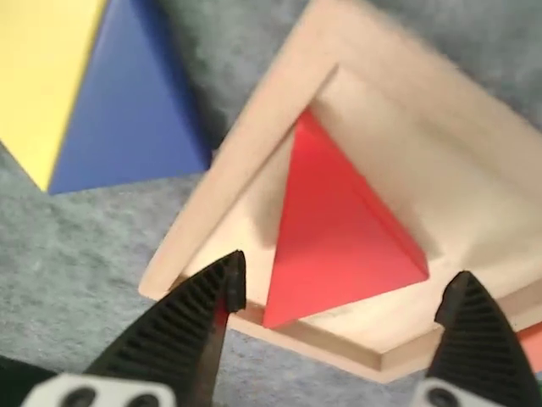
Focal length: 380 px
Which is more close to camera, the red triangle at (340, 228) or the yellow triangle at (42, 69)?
The yellow triangle.
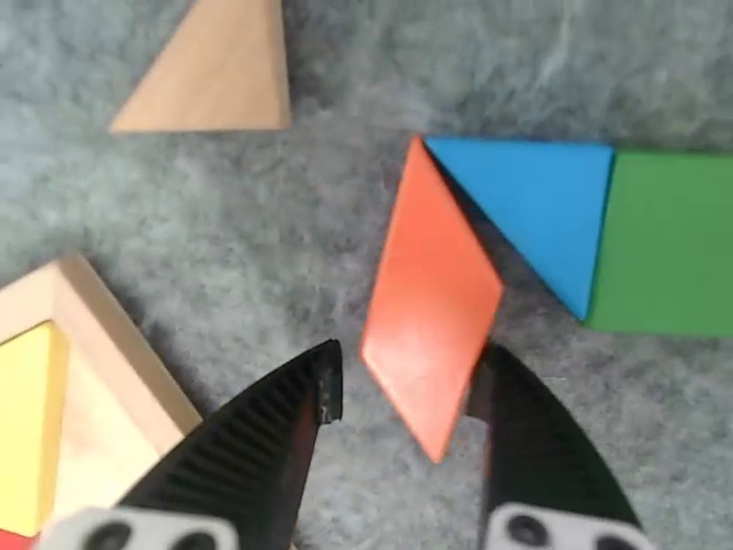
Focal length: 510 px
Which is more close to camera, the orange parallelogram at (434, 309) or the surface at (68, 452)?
The orange parallelogram at (434, 309).
